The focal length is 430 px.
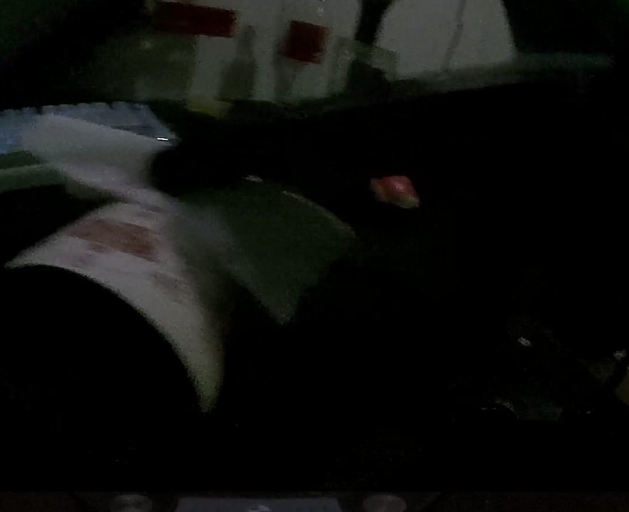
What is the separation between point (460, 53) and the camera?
3.082 feet

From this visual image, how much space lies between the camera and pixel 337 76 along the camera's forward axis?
0.508 meters

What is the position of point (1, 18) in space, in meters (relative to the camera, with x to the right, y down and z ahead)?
(-0.332, -0.268, 0.329)

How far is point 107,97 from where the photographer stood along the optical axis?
18.33 inches

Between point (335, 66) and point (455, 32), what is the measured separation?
579 mm

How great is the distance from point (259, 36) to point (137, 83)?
0.685 ft

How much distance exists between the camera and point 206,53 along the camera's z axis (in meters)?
0.549

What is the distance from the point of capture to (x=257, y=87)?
2.085 ft

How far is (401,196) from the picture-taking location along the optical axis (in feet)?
1.201

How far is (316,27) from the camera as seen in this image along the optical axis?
0.530 m

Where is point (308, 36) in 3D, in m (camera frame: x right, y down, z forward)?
(-0.001, -0.295, 0.531)

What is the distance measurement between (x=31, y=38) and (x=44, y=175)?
0.242 meters

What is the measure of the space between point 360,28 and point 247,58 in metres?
0.175

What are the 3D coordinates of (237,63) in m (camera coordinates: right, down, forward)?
(-0.107, -0.286, 0.592)

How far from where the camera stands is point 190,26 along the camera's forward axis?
1.539 ft

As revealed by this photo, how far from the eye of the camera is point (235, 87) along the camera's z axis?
609 mm

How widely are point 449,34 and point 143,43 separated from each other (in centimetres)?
71.8

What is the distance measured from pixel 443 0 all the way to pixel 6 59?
85.7 centimetres
